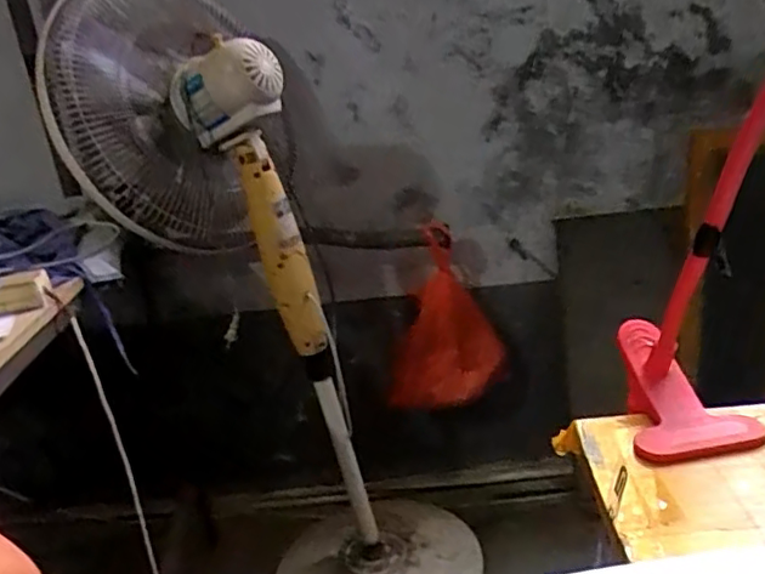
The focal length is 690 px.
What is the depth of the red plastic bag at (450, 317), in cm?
140.0
